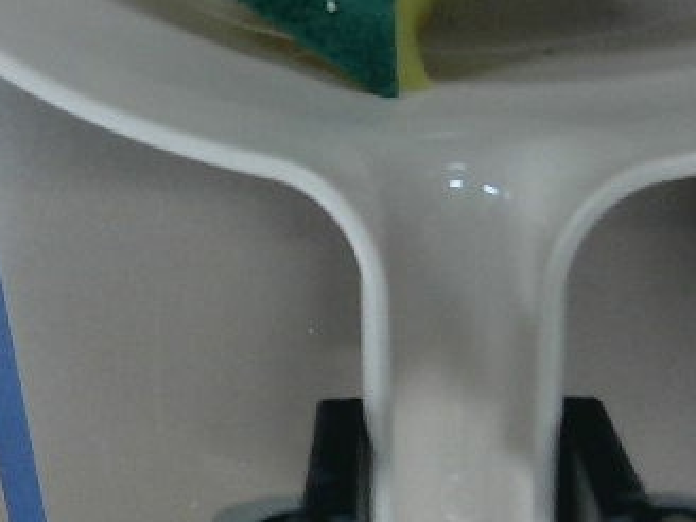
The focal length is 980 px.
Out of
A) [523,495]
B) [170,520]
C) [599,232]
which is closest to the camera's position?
[523,495]

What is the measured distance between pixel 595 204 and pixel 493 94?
0.101 ft

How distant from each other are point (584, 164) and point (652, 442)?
0.333 feet

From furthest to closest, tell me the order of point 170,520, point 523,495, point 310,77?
point 170,520
point 310,77
point 523,495

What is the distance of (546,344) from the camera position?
0.148 m

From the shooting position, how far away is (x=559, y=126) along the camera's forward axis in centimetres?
15.4

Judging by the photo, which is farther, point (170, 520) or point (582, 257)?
point (170, 520)

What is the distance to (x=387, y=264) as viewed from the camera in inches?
5.97

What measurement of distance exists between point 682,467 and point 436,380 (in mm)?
103

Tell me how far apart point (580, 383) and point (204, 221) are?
93 mm

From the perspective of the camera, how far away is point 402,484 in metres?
0.151

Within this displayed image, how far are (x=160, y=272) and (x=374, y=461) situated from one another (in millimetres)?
94

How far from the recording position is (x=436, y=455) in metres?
0.151

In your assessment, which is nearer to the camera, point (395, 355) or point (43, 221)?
point (395, 355)

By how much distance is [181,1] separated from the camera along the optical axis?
0.594 feet

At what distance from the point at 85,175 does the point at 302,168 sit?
9.0cm

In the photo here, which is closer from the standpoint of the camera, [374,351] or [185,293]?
[374,351]

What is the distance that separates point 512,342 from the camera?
0.491ft

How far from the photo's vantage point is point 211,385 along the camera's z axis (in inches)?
9.08

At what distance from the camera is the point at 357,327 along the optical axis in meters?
0.224

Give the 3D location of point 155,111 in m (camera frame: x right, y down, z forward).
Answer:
(-0.029, -0.023, 0.149)

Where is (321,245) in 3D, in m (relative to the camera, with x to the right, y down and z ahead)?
(-0.006, -0.004, 0.219)

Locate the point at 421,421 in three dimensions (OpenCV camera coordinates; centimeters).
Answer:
(1.1, 2.5, 15.1)
